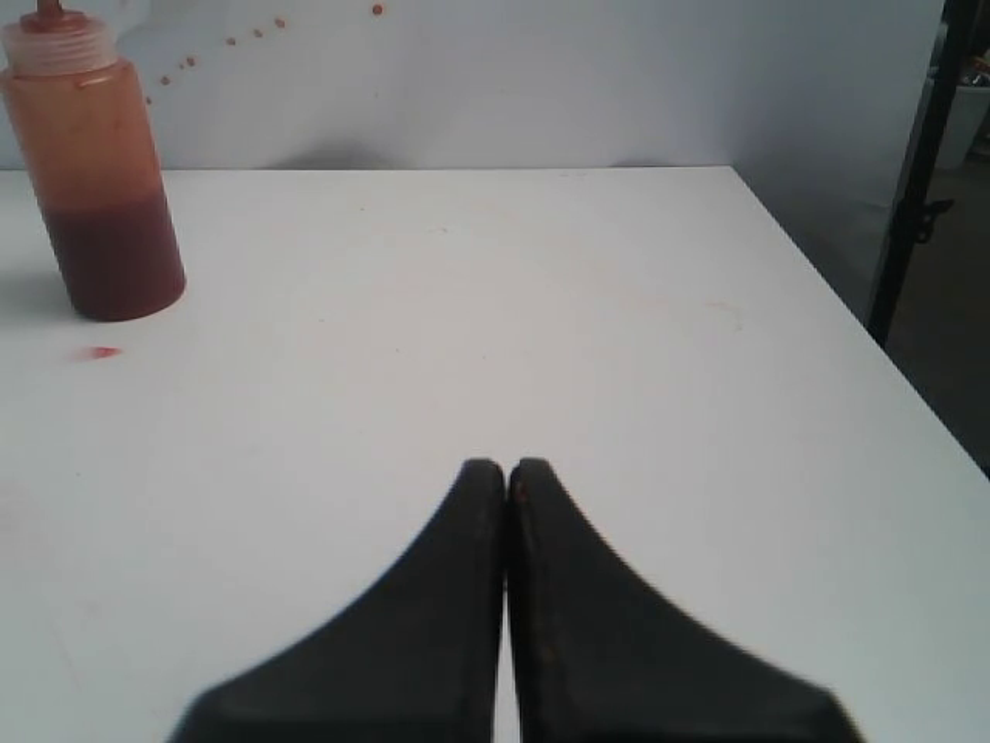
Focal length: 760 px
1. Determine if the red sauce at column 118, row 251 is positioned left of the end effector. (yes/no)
yes
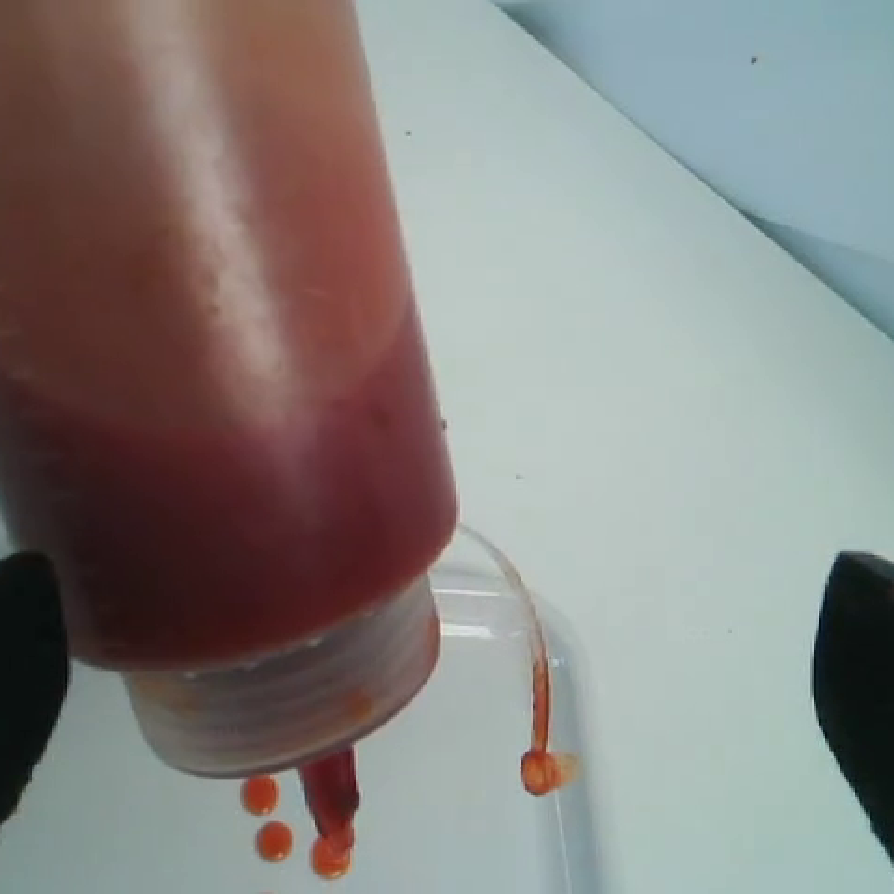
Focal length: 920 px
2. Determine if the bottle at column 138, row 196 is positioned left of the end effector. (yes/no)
yes
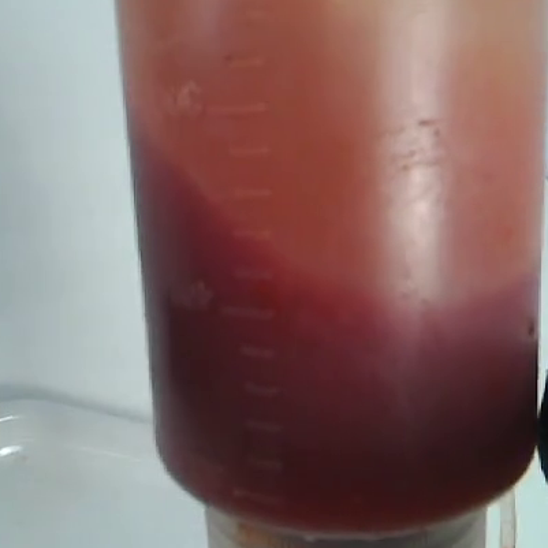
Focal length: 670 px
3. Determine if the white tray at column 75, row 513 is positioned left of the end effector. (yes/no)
yes
